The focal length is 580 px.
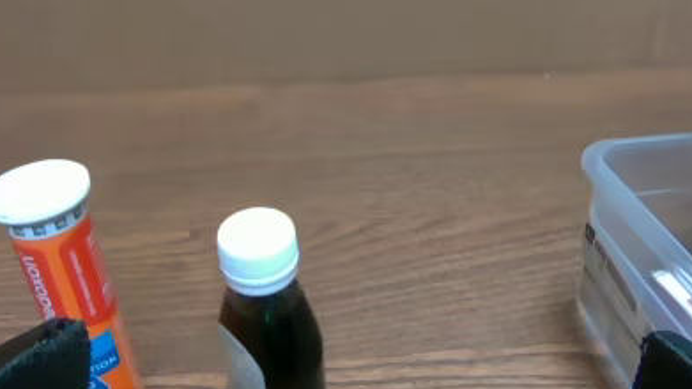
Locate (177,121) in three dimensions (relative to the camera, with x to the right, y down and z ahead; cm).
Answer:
(-15.7, -6.9, 53.9)

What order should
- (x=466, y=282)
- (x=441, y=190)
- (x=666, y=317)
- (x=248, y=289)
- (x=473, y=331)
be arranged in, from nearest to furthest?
(x=248, y=289), (x=666, y=317), (x=473, y=331), (x=466, y=282), (x=441, y=190)

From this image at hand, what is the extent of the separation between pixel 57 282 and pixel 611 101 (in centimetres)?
51.3

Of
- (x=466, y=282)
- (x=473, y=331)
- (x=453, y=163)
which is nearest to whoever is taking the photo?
(x=473, y=331)

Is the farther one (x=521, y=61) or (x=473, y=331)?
(x=521, y=61)

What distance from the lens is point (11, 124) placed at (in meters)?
0.54

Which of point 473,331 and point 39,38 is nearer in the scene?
point 473,331

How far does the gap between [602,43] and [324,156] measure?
0.35m

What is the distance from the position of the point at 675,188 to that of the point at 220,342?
0.26 m

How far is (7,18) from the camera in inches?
21.79

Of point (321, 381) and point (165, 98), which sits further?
point (165, 98)

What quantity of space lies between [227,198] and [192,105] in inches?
6.91

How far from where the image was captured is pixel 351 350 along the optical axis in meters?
0.31

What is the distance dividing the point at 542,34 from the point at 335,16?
223 mm

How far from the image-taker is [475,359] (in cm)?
30.5

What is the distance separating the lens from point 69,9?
0.55 meters

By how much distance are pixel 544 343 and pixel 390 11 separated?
0.38 m

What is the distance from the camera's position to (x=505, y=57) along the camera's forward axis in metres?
0.61

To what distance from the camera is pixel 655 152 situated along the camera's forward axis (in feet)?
0.96

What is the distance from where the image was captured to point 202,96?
1.912 feet

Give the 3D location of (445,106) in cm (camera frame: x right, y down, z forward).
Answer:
(9.6, -8.5, 55.1)

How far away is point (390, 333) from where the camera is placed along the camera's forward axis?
0.32 m

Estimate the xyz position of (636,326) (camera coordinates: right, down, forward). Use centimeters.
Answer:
(13.5, 6.1, 26.8)
